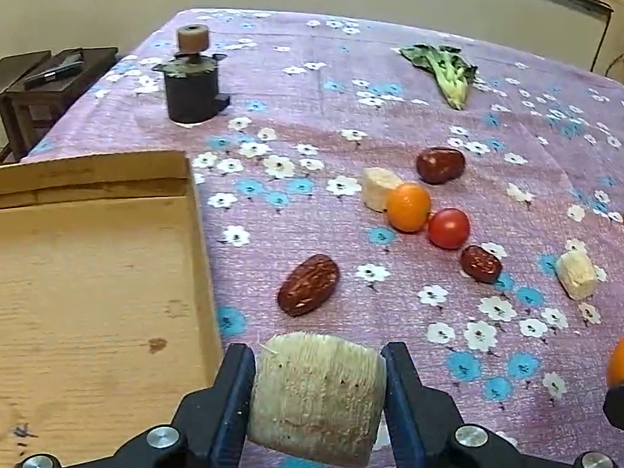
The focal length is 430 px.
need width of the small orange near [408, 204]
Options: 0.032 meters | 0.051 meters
0.032 meters
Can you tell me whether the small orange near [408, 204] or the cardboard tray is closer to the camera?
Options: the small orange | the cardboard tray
the cardboard tray
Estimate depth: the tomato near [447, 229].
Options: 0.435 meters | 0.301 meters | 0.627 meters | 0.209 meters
0.301 meters
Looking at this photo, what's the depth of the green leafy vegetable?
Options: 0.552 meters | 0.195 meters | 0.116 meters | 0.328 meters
0.552 meters
